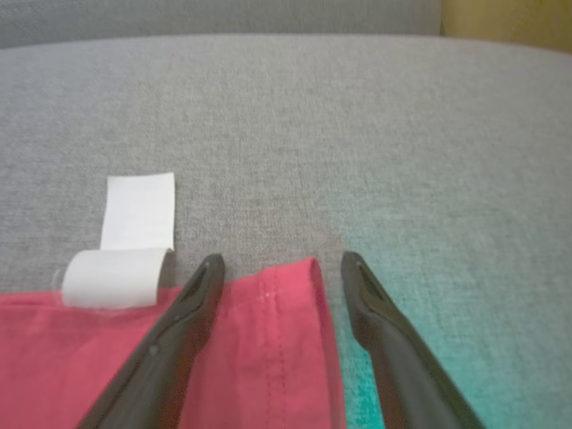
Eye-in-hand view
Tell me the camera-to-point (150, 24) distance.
It's roughly 277 millimeters from the lens.
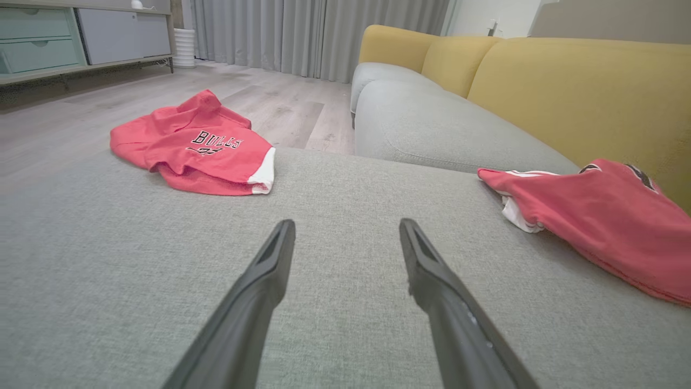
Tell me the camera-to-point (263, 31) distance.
It's roughly 3157 millimeters from the lens.
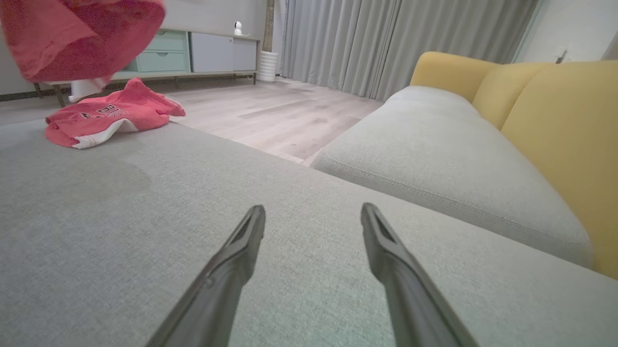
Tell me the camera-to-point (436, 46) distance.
It's roughly 2845 millimeters from the lens.
